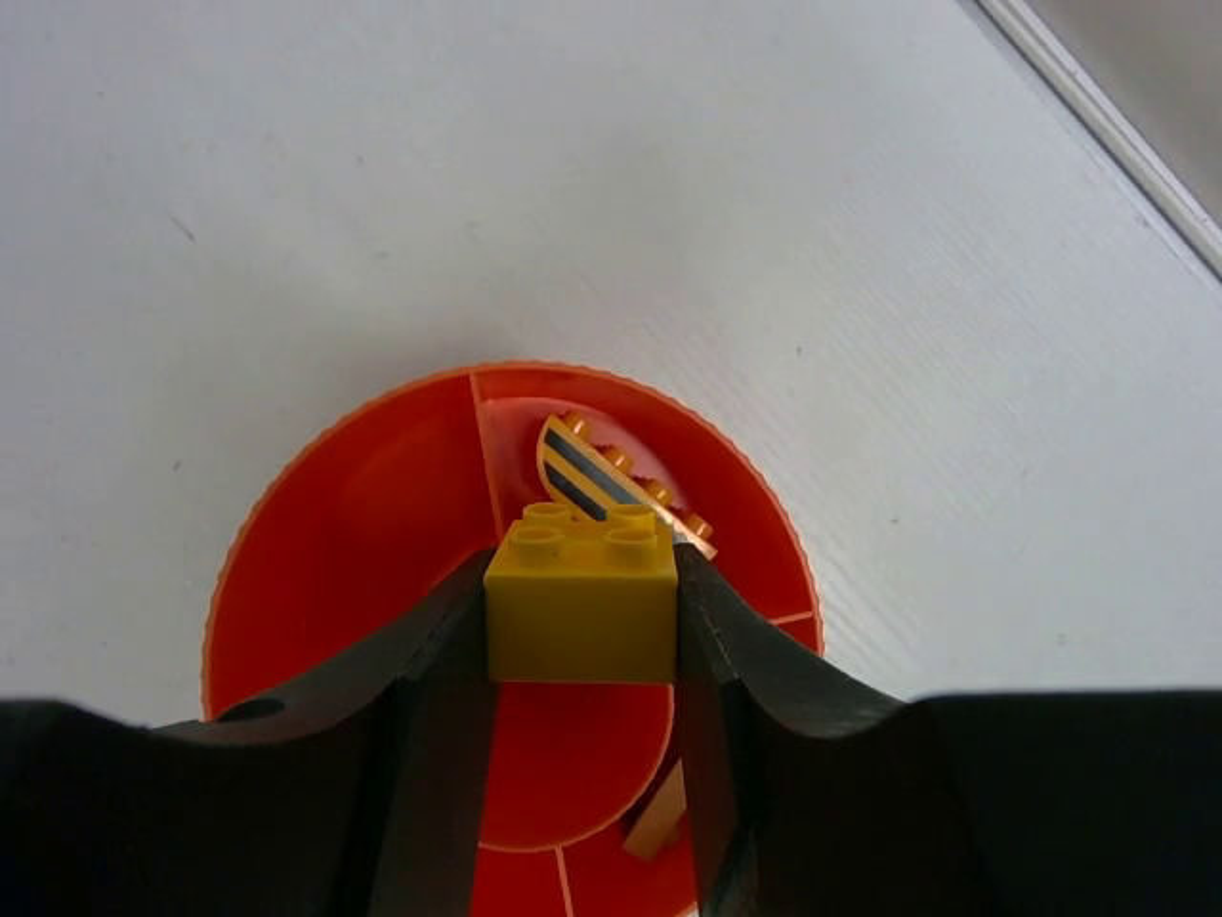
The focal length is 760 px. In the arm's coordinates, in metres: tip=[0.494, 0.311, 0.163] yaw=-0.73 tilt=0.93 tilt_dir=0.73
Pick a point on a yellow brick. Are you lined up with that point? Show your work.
Yellow brick: at (583, 602)
Going straight down, the gripper lands at: (588, 561)
Offset right in the picture ≈ -0.004 m
Offset up in the picture ≈ -0.004 m
Picture right, in the arm's axes = (cos(yaw), sin(yaw)) = (cos(-0.73), sin(-0.73)) = (0.745, -0.667)
Picture up, in the arm's axes = (-sin(yaw), cos(yaw)) = (0.667, 0.745)
Move = offset right × picture right + offset up × picture up = -0.004 × (0.745, -0.667) + (-0.004) × (0.667, 0.745) = (-0.006, 0.000) m
Target = tip + move = (0.494, 0.311) + (-0.006, 0.000) = (0.488, 0.311) m
Length of the move = √((-0.006)² + 0.000²) = 0.006 m
Lined up (within 0.02 m)? 0.006 < 0.02, so yes
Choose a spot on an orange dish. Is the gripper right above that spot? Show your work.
Orange dish: at (306, 526)
Going straight down, the gripper lands at: (588, 561)
Offset right in the picture ≈ -0.066 m
Offset up in the picture ≈ 0.007 m
Picture right, in the arm's axes = (cos(yaw), sin(yaw)) = (cos(-0.73), sin(-0.73)) = (0.745, -0.667)
Picture up, in the arm's axes = (-sin(yaw), cos(yaw)) = (0.667, 0.745)
Move = offset right × picture right + offset up × picture up = -0.066 × (0.745, -0.667) + 0.007 × (0.667, 0.745) = (-0.045, 0.049) m
Target = tip + move = (0.494, 0.311) + (-0.045, 0.049) = (0.449, 0.360) m
Length of the move = √((-0.045)² + 0.049²) = 0.067 m
Lined up (within 0.02 m)? 0.067 ≥ 0.02, so no
